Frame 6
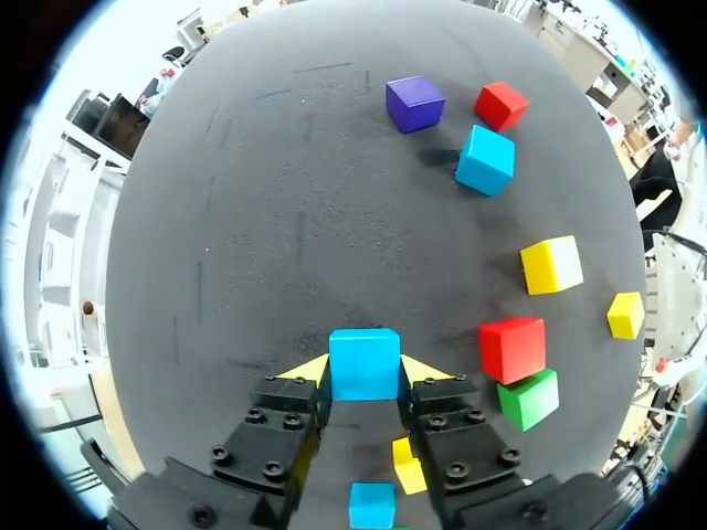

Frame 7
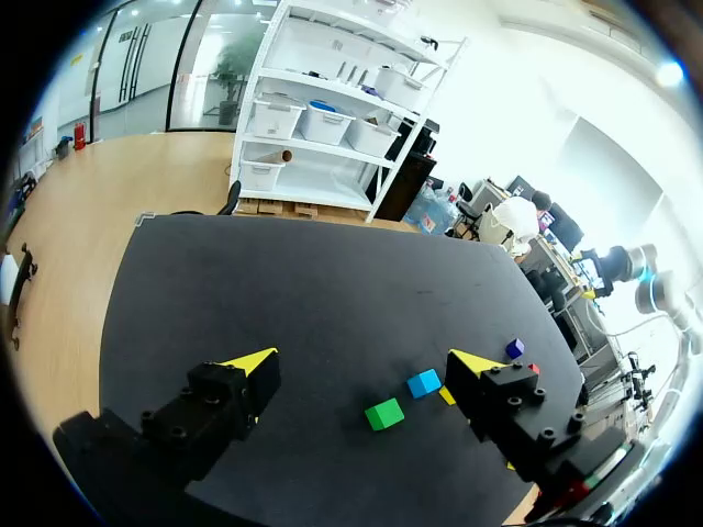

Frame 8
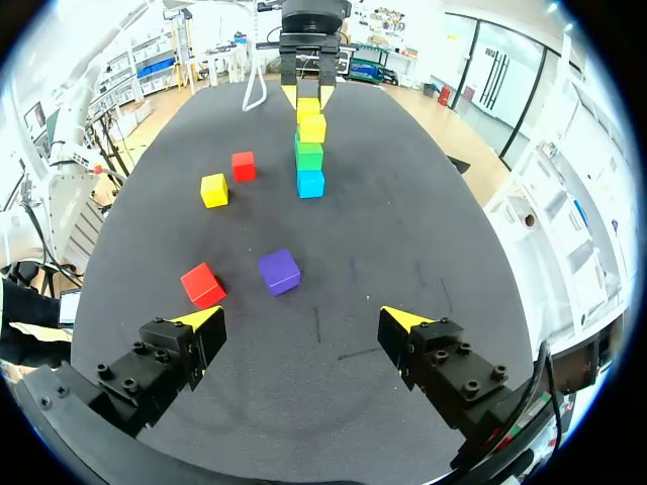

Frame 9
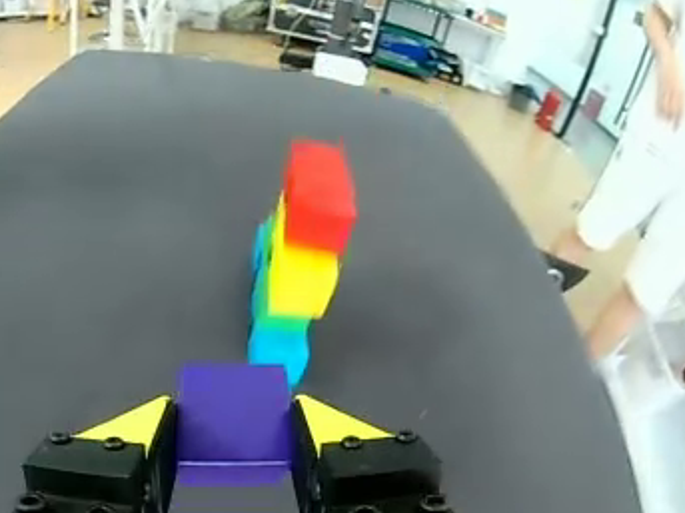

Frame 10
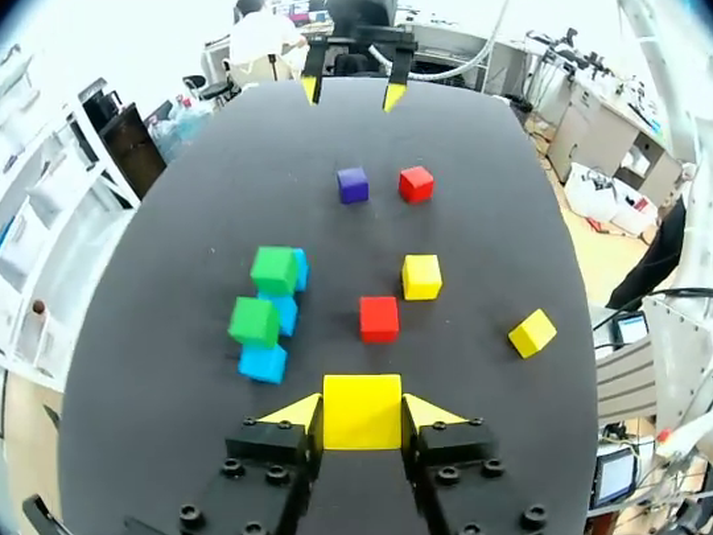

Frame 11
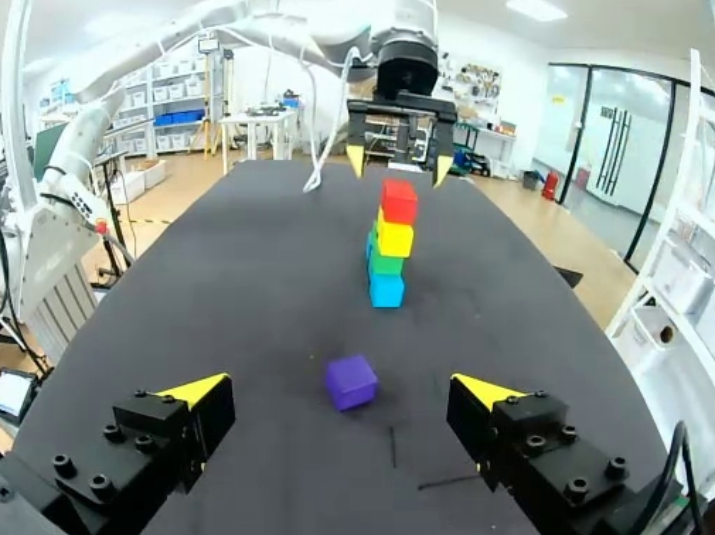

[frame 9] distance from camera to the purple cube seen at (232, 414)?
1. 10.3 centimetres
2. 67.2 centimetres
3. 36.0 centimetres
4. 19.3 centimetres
1. 10.3 centimetres
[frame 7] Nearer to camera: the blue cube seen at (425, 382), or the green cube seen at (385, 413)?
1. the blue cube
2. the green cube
2. the green cube
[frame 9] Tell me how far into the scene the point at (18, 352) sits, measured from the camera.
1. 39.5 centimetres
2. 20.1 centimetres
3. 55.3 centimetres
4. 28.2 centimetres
2. 20.1 centimetres
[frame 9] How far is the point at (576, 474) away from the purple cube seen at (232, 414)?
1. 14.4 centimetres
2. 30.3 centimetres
2. 30.3 centimetres
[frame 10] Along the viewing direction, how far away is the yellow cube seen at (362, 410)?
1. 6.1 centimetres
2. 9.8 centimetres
2. 9.8 centimetres
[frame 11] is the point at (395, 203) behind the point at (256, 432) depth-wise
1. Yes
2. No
1. Yes
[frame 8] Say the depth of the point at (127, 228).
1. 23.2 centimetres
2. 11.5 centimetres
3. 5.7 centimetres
1. 23.2 centimetres
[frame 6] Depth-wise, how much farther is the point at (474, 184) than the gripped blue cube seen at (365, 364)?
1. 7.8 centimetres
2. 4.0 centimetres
2. 4.0 centimetres
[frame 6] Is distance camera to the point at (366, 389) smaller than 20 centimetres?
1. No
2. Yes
2. Yes
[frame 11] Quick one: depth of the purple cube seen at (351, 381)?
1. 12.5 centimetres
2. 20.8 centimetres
2. 20.8 centimetres
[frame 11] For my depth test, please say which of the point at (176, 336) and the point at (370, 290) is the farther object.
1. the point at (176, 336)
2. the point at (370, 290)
2. the point at (370, 290)
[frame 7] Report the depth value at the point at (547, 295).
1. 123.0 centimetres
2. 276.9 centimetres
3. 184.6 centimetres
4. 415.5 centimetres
3. 184.6 centimetres
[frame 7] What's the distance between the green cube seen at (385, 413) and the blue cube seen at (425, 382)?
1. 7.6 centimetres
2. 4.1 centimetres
1. 7.6 centimetres
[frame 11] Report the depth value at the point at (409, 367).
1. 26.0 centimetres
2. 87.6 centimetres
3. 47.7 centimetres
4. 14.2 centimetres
1. 26.0 centimetres
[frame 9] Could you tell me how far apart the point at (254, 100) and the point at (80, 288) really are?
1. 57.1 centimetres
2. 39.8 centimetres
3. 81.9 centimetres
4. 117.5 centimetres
2. 39.8 centimetres
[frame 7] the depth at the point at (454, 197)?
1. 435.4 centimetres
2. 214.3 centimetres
2. 214.3 centimetres
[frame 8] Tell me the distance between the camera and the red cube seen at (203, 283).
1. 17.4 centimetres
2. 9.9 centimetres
1. 17.4 centimetres
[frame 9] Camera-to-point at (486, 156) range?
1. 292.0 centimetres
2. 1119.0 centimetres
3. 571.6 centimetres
1. 292.0 centimetres
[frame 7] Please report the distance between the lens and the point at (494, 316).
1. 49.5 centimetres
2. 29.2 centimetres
1. 49.5 centimetres
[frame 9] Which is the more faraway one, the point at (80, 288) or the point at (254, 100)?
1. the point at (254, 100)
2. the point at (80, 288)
1. the point at (254, 100)
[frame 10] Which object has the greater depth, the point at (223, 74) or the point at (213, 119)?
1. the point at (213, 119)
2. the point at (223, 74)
2. the point at (223, 74)
